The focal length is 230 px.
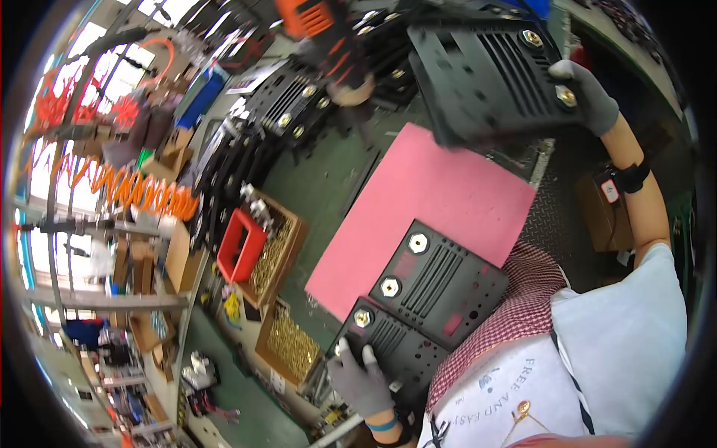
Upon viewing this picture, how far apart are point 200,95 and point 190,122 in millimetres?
138

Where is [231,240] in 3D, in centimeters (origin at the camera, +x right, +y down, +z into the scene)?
(-29.1, 3.9, 46.7)

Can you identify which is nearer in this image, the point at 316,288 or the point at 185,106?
the point at 316,288

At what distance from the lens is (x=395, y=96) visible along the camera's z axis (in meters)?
0.406

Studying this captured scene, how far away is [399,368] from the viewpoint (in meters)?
0.345

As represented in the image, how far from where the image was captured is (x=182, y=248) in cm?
56.9

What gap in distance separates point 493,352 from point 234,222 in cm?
53.1

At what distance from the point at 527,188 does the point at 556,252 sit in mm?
860

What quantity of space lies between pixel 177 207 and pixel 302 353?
1.525 ft

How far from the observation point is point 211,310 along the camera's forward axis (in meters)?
0.624

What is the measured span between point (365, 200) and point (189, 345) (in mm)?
847

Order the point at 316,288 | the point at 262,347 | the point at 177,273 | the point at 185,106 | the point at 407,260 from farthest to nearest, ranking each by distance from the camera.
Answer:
the point at 185,106 → the point at 177,273 → the point at 262,347 → the point at 316,288 → the point at 407,260

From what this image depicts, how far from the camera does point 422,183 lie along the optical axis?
389 millimetres

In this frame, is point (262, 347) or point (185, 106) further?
point (185, 106)

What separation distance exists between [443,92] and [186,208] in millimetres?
518

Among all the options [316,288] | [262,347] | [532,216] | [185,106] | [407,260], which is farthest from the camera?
[532,216]

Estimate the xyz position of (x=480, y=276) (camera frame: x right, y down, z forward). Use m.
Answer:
(0.192, 0.084, 0.317)

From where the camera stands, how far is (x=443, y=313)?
0.332 m

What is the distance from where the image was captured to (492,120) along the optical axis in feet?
0.587

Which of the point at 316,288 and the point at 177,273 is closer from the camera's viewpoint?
the point at 316,288

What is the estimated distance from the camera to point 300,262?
0.451m

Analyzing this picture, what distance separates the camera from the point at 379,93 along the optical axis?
1.335 ft

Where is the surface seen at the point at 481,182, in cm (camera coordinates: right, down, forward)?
(21.5, -7.0, 35.4)
